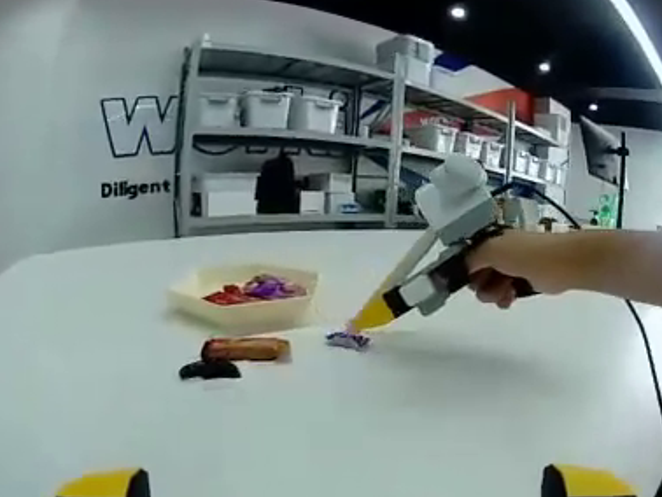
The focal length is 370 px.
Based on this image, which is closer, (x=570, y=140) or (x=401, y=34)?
(x=401, y=34)

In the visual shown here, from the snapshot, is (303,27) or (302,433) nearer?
(302,433)

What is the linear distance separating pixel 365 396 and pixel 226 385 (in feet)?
0.383

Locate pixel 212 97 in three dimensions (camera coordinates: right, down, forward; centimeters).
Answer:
(-71.4, -94.8, 205.9)

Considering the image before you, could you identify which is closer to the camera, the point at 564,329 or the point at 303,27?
the point at 564,329

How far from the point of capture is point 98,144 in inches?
86.90

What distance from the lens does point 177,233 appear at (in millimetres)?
2643

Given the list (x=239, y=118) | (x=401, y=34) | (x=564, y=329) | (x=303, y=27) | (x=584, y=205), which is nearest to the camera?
(x=564, y=329)

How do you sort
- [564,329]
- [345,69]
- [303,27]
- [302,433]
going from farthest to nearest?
[303,27] > [345,69] > [564,329] > [302,433]

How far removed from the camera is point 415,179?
11.154ft

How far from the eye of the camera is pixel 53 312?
0.432 meters

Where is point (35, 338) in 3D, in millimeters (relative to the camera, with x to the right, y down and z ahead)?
(-368, 91, 341)

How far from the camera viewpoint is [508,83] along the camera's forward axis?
12.861 ft

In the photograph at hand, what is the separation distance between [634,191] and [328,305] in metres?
5.417

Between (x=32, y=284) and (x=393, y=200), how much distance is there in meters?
2.425

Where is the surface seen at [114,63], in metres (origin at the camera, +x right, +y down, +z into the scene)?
(-1.562, -1.428, 2.136)

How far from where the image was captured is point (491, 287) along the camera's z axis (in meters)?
0.339

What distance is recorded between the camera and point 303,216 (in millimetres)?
2596

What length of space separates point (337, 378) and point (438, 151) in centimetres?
288.9

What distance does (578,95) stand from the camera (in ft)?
13.440

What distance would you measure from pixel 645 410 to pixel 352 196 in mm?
2725

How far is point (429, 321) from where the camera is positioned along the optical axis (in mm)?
461

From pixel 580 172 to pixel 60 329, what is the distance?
566.0 cm
